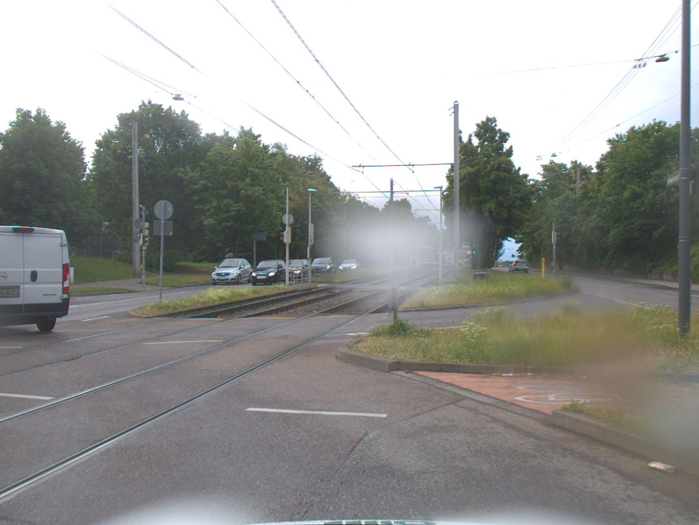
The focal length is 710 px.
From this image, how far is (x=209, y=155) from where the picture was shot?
55167 millimetres

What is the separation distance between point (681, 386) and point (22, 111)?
1640 inches

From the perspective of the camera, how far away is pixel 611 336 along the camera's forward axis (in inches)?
496

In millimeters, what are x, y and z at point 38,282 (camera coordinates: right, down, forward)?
(-6435, 393, 14554)

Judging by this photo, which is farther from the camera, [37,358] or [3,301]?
[3,301]

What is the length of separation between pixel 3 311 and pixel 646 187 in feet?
158

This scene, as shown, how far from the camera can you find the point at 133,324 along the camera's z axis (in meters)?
17.7

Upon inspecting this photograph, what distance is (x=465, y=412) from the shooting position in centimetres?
715

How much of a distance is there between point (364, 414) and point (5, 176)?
3833 cm

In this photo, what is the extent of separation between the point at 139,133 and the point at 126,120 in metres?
3.33

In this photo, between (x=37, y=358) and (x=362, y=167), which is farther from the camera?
(x=362, y=167)

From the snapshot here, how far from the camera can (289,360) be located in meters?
11.1

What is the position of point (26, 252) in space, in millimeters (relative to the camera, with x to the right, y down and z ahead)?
(-6620, -191, 14414)

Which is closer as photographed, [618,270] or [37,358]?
[37,358]

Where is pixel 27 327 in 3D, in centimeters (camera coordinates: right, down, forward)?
(-689, 133, 1503)

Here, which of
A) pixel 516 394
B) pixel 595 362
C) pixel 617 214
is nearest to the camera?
pixel 516 394

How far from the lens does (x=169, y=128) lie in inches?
2248

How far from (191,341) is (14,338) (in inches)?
151

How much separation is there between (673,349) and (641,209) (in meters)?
44.3

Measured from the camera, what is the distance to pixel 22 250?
14.4m

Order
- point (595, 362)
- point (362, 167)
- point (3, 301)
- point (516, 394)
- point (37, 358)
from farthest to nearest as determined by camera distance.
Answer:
point (362, 167) > point (3, 301) > point (37, 358) > point (595, 362) > point (516, 394)

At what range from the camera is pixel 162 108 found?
56.9 m

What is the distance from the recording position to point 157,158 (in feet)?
178
